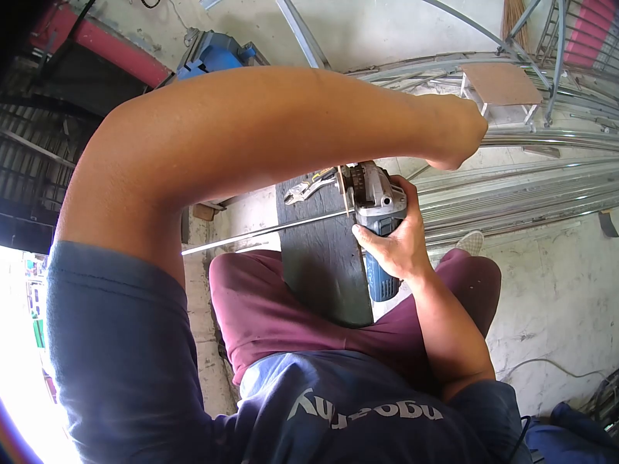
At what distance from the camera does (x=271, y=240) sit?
121.0 cm

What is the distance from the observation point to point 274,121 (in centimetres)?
11.4

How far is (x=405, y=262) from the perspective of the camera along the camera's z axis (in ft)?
1.06

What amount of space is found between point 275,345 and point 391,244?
0.36 metres

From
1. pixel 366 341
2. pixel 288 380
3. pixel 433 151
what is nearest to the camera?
pixel 433 151

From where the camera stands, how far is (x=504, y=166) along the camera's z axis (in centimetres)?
82.5

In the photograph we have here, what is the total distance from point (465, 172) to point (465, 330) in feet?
2.99

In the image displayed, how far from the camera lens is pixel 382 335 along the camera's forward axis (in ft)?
1.48

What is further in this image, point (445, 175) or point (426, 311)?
point (445, 175)

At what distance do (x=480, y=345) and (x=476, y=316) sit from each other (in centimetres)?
9.5

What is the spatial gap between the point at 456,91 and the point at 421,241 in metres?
1.21

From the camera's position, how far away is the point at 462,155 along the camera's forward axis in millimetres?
203

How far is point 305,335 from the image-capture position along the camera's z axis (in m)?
0.49

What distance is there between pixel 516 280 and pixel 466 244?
1.055 feet

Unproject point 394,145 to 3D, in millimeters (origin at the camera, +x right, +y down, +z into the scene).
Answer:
(63, -65, 163)

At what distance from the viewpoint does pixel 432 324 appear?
0.32 m

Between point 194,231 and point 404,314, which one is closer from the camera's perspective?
point 404,314

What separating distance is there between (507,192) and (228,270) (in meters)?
1.17

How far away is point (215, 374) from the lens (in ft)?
3.84

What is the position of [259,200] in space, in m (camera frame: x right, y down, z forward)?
(-0.291, -0.181, 1.345)

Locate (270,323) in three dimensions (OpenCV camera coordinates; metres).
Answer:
(-0.094, 0.212, 0.524)

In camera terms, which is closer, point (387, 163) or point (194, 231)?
point (387, 163)

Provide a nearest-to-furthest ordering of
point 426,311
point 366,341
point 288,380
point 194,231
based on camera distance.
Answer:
point 288,380 → point 426,311 → point 366,341 → point 194,231
